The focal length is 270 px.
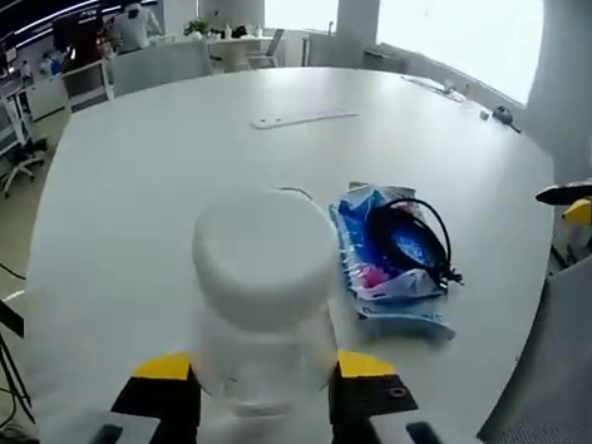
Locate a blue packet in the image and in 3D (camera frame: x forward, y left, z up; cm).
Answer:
[363,295], at (22.6, -6.1, -6.5)

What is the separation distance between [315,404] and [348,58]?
253.5 cm

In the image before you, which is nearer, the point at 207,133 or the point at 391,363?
the point at 391,363

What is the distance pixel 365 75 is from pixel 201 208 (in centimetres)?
123.6

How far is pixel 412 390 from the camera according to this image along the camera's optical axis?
180 millimetres

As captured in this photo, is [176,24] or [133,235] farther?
[176,24]

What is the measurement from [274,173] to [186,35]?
12.294 feet

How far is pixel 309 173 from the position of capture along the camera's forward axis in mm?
400

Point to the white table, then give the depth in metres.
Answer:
[182, 153], 0.420 metres

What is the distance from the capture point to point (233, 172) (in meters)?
0.38

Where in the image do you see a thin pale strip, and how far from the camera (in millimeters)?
(304, 119), 567 millimeters

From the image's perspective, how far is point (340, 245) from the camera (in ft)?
0.91

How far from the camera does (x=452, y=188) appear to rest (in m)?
0.43

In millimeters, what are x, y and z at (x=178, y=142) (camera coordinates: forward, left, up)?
(451, 218, 155)

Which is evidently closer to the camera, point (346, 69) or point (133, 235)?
point (133, 235)

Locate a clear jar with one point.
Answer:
(264, 317)

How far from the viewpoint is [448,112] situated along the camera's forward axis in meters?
0.93

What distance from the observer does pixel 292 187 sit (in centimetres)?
36.9

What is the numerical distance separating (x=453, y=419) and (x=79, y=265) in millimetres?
424

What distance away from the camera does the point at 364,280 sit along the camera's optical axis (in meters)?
0.24

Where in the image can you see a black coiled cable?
(410, 238)

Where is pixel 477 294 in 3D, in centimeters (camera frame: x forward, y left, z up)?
(26.2, -22.7, -8.3)

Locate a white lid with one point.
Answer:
(264, 253)
